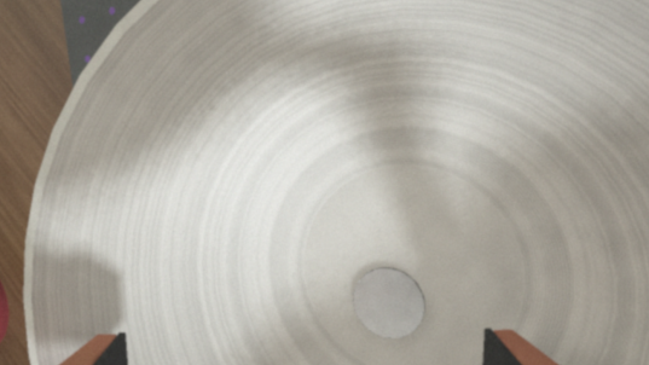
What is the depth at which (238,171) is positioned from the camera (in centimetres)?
15.5

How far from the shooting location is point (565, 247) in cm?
13.8

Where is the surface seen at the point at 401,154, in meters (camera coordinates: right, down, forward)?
(0.026, -0.010, 0.153)

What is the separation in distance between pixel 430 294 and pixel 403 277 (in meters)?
0.011

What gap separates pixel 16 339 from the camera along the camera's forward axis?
0.228 meters

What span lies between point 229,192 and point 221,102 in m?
0.035

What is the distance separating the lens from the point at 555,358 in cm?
14.2

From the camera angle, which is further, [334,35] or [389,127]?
[389,127]

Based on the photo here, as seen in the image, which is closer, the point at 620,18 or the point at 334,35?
the point at 620,18

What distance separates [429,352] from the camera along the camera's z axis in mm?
157

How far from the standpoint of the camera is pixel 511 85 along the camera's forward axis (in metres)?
0.124

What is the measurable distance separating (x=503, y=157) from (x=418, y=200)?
30 millimetres

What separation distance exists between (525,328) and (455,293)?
23 mm

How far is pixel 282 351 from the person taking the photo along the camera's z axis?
168 millimetres

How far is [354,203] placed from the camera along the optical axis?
0.160 metres

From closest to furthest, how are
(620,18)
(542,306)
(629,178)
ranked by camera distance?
(620,18), (629,178), (542,306)

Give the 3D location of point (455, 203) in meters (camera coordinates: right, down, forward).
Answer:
(0.043, 0.007, 0.150)

